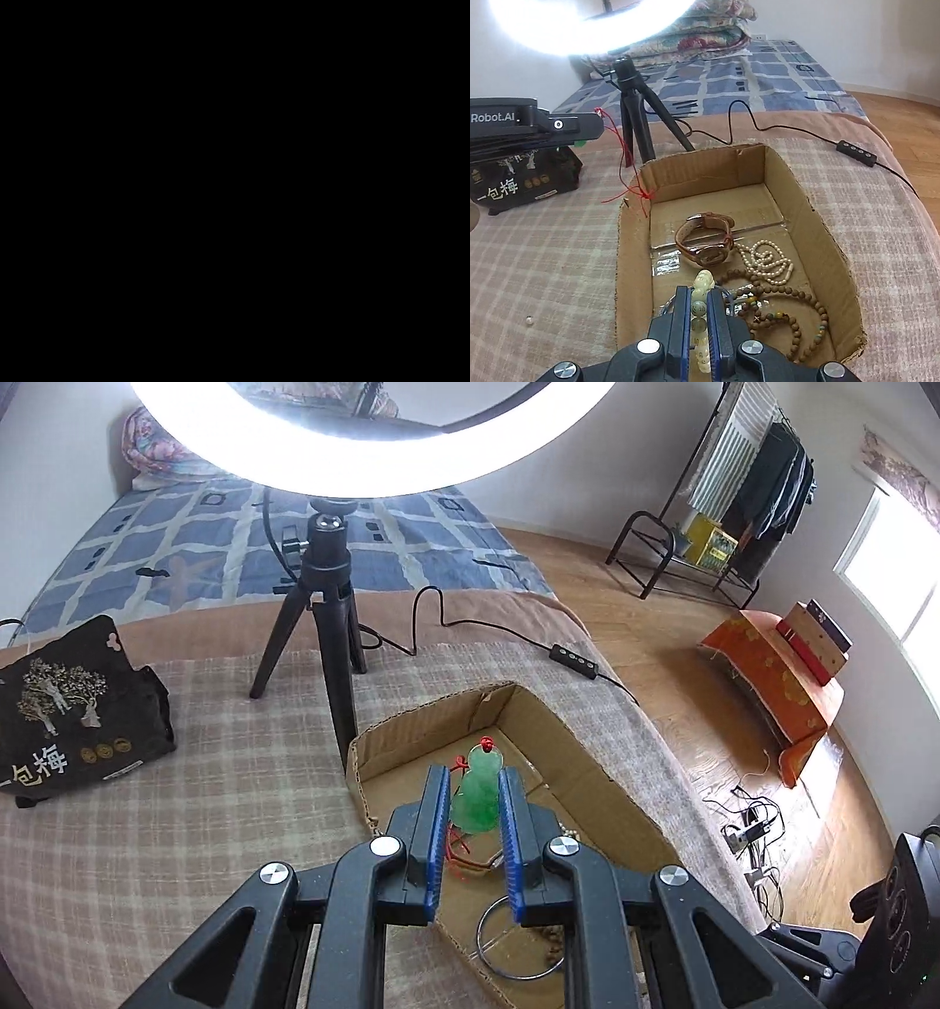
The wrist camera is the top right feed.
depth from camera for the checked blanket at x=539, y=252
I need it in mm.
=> 318
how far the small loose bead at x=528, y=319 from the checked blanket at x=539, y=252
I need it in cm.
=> 11
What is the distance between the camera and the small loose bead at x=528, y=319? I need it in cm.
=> 23
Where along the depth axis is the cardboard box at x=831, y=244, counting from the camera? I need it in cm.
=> 20
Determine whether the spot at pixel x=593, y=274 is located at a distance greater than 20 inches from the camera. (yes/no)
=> No.
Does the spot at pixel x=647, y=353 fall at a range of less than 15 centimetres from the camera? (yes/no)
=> Yes.
